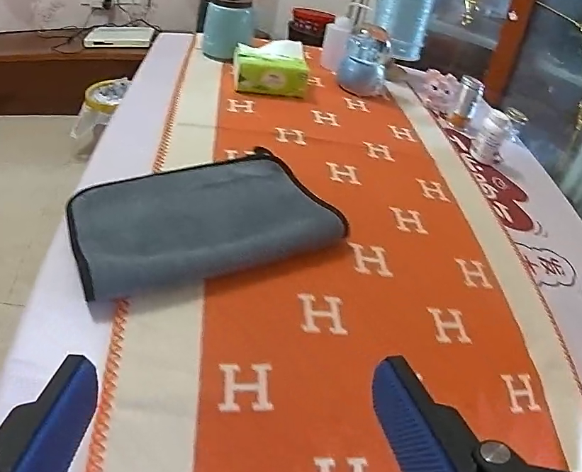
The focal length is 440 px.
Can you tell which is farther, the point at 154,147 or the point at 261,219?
the point at 154,147

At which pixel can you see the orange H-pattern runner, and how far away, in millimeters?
(304, 322), 422 millimeters

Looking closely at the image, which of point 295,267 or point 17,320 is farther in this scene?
point 17,320

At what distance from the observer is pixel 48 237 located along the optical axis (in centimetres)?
140.0

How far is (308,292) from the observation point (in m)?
0.452

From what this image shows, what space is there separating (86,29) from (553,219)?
92.38 inches

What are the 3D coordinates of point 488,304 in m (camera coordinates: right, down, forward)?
(0.246, 0.082, 0.496)

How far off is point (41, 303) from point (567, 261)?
0.741m

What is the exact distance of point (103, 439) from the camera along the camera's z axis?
28.9 centimetres

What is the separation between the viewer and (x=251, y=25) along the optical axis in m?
0.869

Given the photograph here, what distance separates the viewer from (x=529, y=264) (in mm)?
582

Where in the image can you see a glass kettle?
(364, 64)

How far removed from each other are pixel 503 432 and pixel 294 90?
2.175ft

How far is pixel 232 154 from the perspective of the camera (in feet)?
2.028

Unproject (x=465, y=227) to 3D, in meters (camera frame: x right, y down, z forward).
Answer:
(0.258, -0.013, 0.608)

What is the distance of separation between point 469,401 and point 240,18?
0.813 meters

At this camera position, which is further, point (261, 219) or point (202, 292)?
point (261, 219)

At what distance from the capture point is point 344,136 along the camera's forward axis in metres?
0.730

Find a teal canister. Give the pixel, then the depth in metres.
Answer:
(226, 25), 0.837 metres

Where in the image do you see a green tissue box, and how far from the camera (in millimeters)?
(272, 73), 763 millimeters

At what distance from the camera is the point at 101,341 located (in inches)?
13.96
